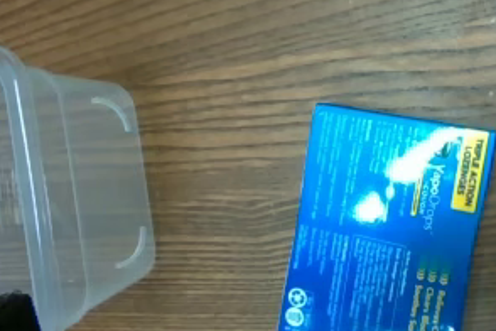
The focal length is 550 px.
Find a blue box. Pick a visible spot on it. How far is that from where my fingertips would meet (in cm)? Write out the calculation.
Where the fingertips would meet: pixel (289, 325), depth ≈ 9.5 cm
Blue box: pixel (398, 169), depth ≈ 24.0 cm
Forward = object depth - fingertip depth = 24.0 - 9.5 = 14.5 cm
Right of the fingertips ≈ 4.8 cm
Down from the fingertips ≈ -1.5 cm
Straight-line distance = sqrt(forward^2 + right^2 + down^2) = sqrt(14.5^2 + 4.8^2 + (-1.5)^2) = 15.3 cm
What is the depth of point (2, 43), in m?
0.344
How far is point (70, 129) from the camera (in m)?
0.248
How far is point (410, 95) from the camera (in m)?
0.267
